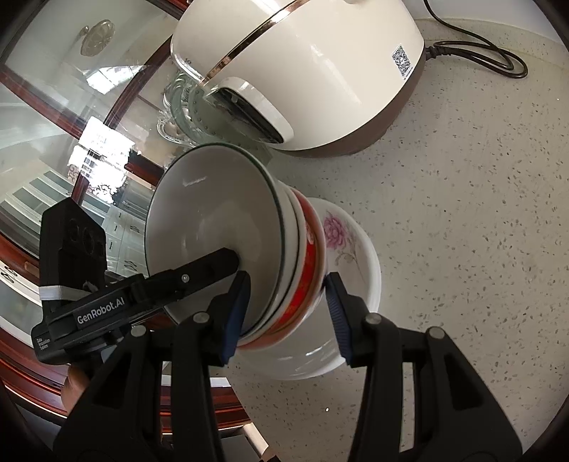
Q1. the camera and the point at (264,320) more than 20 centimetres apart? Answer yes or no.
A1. no

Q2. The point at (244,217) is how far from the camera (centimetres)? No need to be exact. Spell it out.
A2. fifteen centimetres

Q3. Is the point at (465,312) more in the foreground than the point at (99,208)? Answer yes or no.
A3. yes

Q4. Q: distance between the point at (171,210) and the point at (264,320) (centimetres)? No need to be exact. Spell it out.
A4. eleven centimetres

